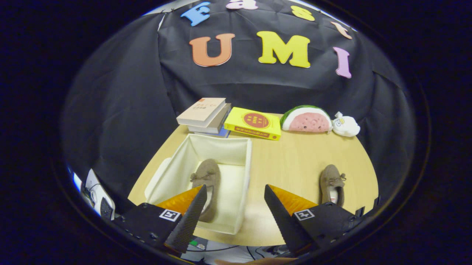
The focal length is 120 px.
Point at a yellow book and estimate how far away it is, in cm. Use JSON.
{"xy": [248, 122], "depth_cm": 55.4}
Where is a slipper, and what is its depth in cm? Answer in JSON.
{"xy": [207, 176], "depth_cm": 29.1}
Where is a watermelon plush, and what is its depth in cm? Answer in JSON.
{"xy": [305, 119], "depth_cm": 52.3}
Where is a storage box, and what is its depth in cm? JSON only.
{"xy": [228, 150], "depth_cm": 32.6}
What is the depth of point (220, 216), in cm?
24.1
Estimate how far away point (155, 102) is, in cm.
72.8
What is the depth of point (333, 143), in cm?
49.4
